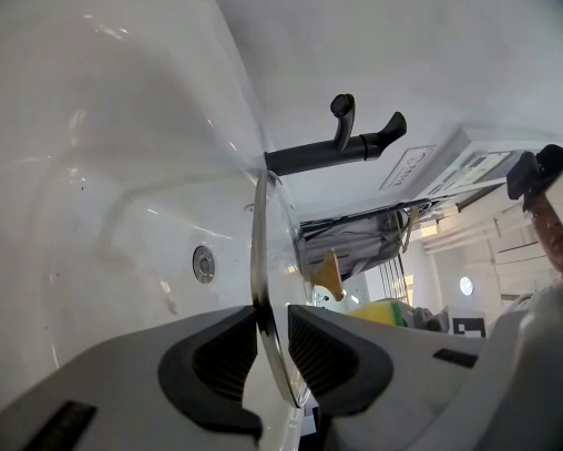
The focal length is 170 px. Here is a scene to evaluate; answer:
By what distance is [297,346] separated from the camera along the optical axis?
90 millimetres

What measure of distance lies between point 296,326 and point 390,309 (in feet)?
0.53

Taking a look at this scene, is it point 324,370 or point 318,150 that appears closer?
point 324,370

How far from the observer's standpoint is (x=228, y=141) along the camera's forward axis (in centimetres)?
12.7

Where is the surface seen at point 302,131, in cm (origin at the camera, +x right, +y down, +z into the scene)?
(4.0, -17.5, 28.5)

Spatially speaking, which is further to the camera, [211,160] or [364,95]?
[364,95]

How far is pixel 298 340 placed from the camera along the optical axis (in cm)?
8.9

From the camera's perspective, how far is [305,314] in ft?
0.29

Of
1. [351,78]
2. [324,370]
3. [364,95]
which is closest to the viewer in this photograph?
[324,370]

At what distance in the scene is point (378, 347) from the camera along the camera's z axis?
0.06 meters

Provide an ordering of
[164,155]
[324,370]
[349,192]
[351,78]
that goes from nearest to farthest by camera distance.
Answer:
[324,370] → [164,155] → [351,78] → [349,192]

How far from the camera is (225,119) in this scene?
0.12 m

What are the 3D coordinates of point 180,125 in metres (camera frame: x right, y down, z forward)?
(-0.067, -0.067, 0.090)

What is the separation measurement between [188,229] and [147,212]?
0.230 feet

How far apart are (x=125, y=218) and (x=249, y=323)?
0.15 metres

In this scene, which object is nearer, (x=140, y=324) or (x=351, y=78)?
(x=140, y=324)

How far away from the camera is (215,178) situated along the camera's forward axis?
0.511ft

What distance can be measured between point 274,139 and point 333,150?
0.12m

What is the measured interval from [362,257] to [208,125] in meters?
1.05

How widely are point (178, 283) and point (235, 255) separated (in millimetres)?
161

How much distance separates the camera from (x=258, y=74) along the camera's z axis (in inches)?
6.93

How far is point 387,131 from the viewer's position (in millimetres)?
188

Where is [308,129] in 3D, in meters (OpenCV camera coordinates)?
(0.052, -0.179, 0.283)
